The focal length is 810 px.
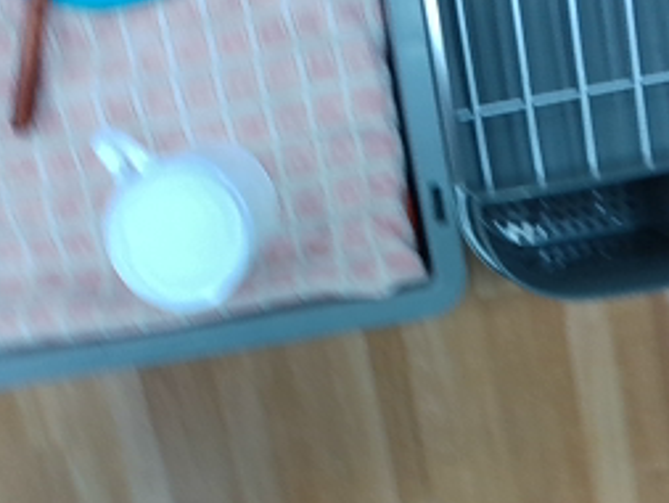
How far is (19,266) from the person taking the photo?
0.46m

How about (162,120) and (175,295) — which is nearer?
(175,295)

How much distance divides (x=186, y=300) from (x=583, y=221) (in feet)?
0.80

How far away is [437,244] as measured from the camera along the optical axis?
417mm

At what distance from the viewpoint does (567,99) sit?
476 mm

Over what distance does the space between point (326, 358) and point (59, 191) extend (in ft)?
0.70

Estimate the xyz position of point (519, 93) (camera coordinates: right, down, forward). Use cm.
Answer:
(10.9, -9.3, 47.8)

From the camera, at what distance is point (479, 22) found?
1.552 ft

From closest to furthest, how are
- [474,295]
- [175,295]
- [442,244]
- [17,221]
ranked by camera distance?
[175,295]
[442,244]
[17,221]
[474,295]

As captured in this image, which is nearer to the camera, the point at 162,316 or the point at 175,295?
the point at 175,295

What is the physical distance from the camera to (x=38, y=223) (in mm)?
454

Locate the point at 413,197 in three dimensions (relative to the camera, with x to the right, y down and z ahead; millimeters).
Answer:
(43, -29, 435)

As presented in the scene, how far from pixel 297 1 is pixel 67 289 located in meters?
0.20

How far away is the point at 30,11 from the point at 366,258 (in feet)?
0.71

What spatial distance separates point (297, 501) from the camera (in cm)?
58.4

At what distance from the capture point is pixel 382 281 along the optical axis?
419 millimetres

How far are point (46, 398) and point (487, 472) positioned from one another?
0.32m

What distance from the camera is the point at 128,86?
1.402 ft

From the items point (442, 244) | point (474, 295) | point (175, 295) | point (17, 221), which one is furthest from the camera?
point (474, 295)

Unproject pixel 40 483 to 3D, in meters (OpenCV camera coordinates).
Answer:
(-0.213, 0.168, 0.594)

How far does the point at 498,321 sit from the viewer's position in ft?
1.79

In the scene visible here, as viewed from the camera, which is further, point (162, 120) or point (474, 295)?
point (474, 295)

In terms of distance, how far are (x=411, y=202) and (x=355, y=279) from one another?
0.170ft
